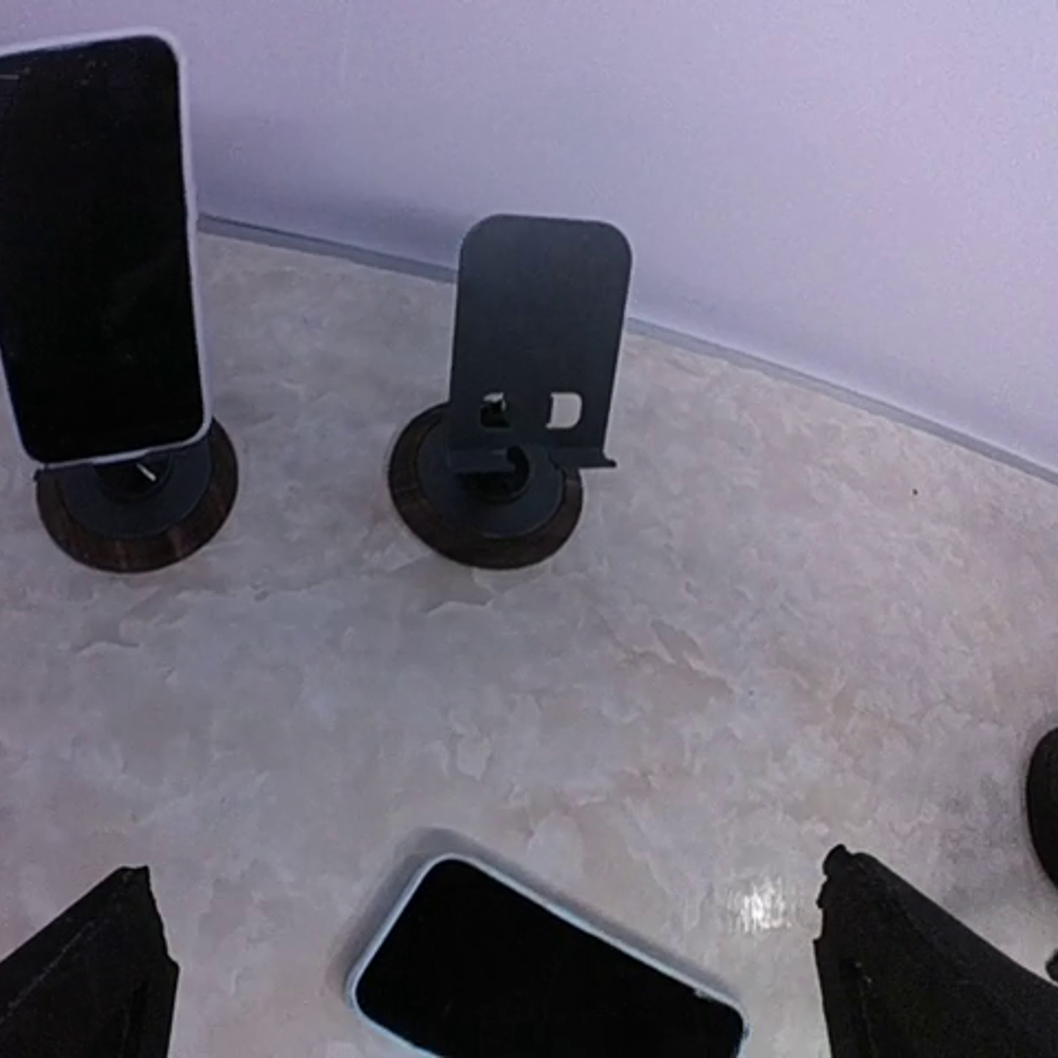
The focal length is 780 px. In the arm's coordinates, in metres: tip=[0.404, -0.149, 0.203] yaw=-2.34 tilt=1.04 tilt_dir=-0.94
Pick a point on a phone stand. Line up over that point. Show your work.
Phone stand: pixel (131, 516)
Spot straight below the gripper: (348, 949)
Gap right in the image ≈ -0.104 m
Gap up in the image ≈ 0.166 m
Image right, in the arm's axes = (cos(yaw), sin(yaw)) = (cos(-2.34), sin(-2.34)) = (-0.696, -0.718)
Image up, in the arm's axes = (-sin(yaw), cos(yaw)) = (0.718, -0.696)
Move = gap right * image right + gap up * image up = -0.104 * (-0.696, -0.718) + 0.166 * (0.718, -0.696) = (0.192, -0.041) m
New position = tip + move = (0.404, -0.149) + (0.192, -0.041) = (0.596, -0.190) m
Length of the move = sqrt(0.192^2 + (-0.041)^2) = 0.196 m
Lined up to begin with (within 0.02 m)? 0.196 >= 0.02, so no
